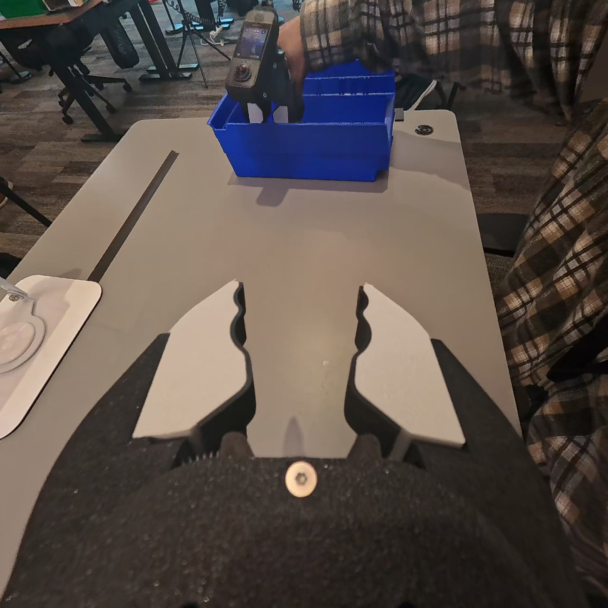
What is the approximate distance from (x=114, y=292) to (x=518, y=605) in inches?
19.18

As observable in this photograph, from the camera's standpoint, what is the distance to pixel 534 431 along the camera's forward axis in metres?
0.281

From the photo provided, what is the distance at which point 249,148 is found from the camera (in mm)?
434

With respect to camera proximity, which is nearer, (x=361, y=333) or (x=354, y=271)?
(x=361, y=333)

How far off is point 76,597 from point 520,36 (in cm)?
48.4

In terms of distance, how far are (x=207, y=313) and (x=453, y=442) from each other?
8.8 cm

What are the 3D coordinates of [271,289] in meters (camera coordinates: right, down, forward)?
(-0.047, -0.020, 0.367)

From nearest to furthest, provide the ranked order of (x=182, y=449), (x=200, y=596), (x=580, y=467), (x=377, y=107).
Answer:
(x=200, y=596) → (x=182, y=449) → (x=580, y=467) → (x=377, y=107)

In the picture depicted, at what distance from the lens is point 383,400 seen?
2.72 inches

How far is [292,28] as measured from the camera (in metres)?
0.354

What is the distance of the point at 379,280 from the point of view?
35.6cm

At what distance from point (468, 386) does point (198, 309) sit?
0.096 meters

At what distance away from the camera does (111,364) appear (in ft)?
1.106

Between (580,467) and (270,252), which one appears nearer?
(580,467)

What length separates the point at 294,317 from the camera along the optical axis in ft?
1.125

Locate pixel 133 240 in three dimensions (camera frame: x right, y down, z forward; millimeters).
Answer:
(-298, -111, 446)

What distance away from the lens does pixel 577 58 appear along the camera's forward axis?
26.1 cm
